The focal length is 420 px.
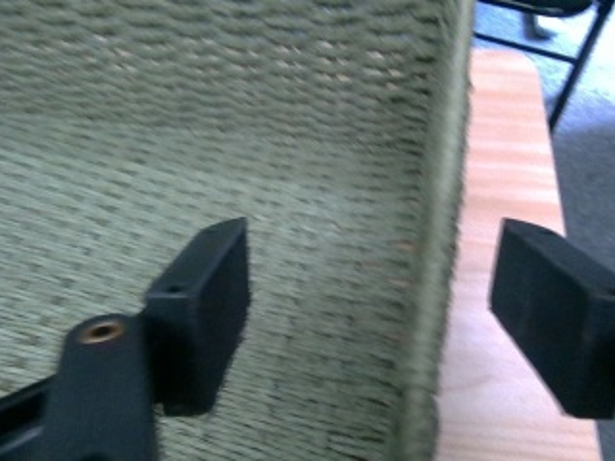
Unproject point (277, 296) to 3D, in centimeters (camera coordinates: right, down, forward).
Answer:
(-1.5, 3.4, 21.5)

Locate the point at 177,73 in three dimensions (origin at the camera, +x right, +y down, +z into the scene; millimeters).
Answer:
(-76, -92, 249)

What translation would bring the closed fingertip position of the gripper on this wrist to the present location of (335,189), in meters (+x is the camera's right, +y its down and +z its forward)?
(0.002, -0.031, 0.135)

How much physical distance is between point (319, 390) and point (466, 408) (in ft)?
0.210

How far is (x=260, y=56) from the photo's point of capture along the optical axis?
0.742 ft

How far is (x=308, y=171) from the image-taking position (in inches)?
10.08

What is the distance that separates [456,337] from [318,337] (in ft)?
0.216

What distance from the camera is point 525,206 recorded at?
0.231 meters

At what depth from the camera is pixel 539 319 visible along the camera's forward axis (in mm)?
82

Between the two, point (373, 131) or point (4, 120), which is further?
point (4, 120)

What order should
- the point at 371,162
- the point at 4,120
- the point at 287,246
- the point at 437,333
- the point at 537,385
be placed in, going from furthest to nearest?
the point at 4,120 → the point at 371,162 → the point at 287,246 → the point at 537,385 → the point at 437,333

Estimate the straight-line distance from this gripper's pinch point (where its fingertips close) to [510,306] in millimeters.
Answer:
38

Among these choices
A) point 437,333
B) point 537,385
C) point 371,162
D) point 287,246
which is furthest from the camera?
point 371,162

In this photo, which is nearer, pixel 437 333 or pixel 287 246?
pixel 437 333

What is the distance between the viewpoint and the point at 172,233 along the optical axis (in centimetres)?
24.4

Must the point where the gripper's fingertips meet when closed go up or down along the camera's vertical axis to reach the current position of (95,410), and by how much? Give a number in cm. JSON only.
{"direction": "down", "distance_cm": 1.6}

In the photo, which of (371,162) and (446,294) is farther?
(371,162)

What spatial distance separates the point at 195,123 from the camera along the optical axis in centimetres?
28.2

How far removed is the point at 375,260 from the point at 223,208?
95 millimetres

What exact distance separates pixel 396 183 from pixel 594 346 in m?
0.182

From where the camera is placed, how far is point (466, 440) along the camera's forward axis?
0.561 feet

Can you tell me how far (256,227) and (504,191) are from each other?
14.5 cm

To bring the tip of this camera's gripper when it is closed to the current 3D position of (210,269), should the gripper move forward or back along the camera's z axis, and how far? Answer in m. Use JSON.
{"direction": "back", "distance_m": 0.032}

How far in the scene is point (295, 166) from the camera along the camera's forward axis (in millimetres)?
261

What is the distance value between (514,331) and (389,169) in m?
0.170

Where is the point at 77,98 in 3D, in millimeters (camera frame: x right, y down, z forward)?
(-155, -89, 289)

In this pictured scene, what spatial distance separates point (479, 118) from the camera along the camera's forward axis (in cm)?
27.2
